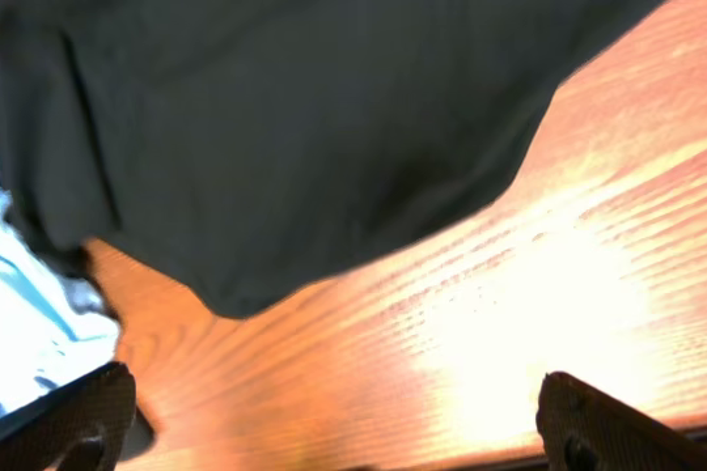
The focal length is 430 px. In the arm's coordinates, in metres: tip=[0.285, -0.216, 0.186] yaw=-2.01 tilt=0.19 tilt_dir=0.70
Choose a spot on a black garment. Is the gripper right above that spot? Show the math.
Black garment: at (257, 138)
Going straight down, the gripper lands at: (390, 180)
Offset right in the image ≈ -0.088 m
Offset up in the image ≈ 0.024 m
Image right, in the arm's axes = (cos(yaw), sin(yaw)) = (cos(-2.01), sin(-2.01)) = (-0.425, -0.905)
Image up, in the arm's axes = (-sin(yaw), cos(yaw)) = (0.905, -0.425)
Move = offset right * image right + offset up * image up = -0.088 * (-0.425, -0.905) + 0.024 * (0.905, -0.425) = (0.059, 0.069) m
New position = tip + move = (0.285, -0.216) + (0.059, 0.069) = (0.344, -0.147) m
Length of the move = sqrt(0.059^2 + 0.069^2) = 0.091 m
Lined up (within 0.02 m)? 0.091 >= 0.02, so no
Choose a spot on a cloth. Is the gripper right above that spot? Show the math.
Cloth: at (18, 334)
Going straight down, the gripper lands at: (390, 180)
Offset right in the image ≈ -0.302 m
Offset up in the image ≈ -0.142 m
Image right, in the arm's axes = (cos(yaw), sin(yaw)) = (cos(-2.01), sin(-2.01)) = (-0.425, -0.905)
Image up, in the arm's axes = (-sin(yaw), cos(yaw)) = (0.905, -0.425)
Move = offset right * image right + offset up * image up = -0.302 * (-0.425, -0.905) + (-0.142) * (0.905, -0.425) = (0.000, 0.334) m
New position = tip + move = (0.285, -0.216) + (0.000, 0.334) = (0.285, 0.118) m
Length of the move = sqrt(0.000^2 + 0.334^2) = 0.334 m
Lined up (within 0.02 m)? 0.334 >= 0.02, so no
